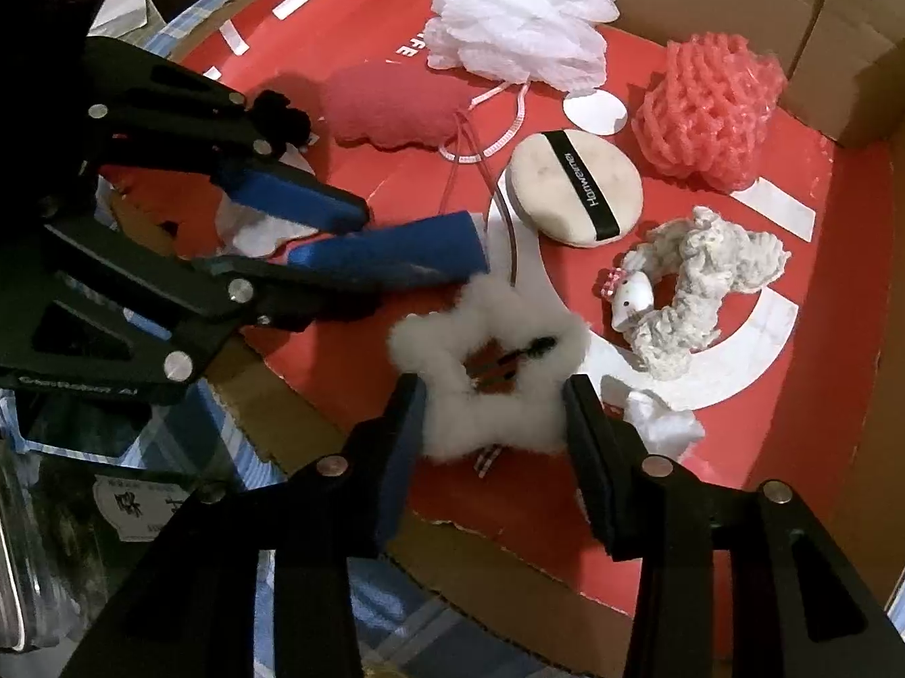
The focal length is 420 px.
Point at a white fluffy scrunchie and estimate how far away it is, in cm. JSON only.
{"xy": [466, 421], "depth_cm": 11.5}
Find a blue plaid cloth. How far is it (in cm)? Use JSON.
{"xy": [394, 612], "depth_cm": 10.7}
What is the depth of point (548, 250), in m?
0.156
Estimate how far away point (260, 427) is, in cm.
10.3
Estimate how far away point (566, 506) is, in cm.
11.8
